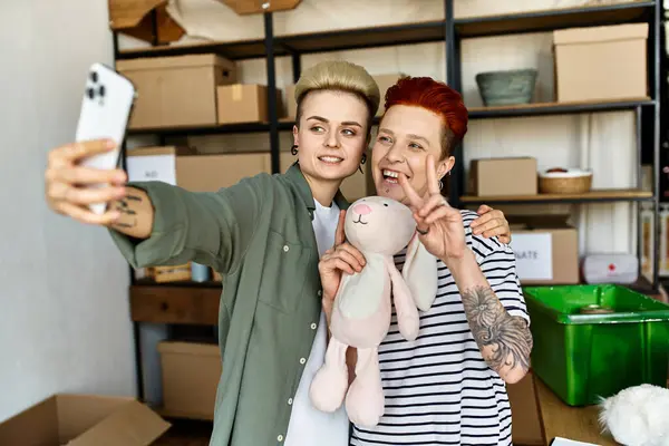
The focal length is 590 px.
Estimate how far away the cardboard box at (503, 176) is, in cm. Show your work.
Opposite edges: (468, 178), (537, 175)
Real span ~ 30.5 cm
Span in pixels = sqrt((537 - 468)**2 + (178 - 175)**2) = 69 px
Depth = focal length * real span / span in pixels = 590 * 30.5 / 69 = 260.8 cm
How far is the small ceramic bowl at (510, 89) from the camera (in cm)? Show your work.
Opposite edges: (475, 81), (537, 76)
Real span ~ 27.3 cm
Span in pixels = sqrt((537 - 475)**2 + (81 - 76)**2) = 62 px
Depth = focal length * real span / span in pixels = 590 * 27.3 / 62 = 259.8 cm
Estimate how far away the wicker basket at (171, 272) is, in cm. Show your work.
Opposite edges: (147, 274), (190, 269)
Real span ~ 22.6 cm
Span in pixels = sqrt((190 - 147)**2 + (274 - 269)**2) = 43 px
Depth = focal length * real span / span in pixels = 590 * 22.6 / 43 = 310.1 cm
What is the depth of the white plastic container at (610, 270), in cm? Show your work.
Opposite edges: (581, 268), (638, 268)
Real span ~ 25.7 cm
Span in pixels = 638 - 581 = 57 px
Depth = focal length * real span / span in pixels = 590 * 25.7 / 57 = 266.0 cm
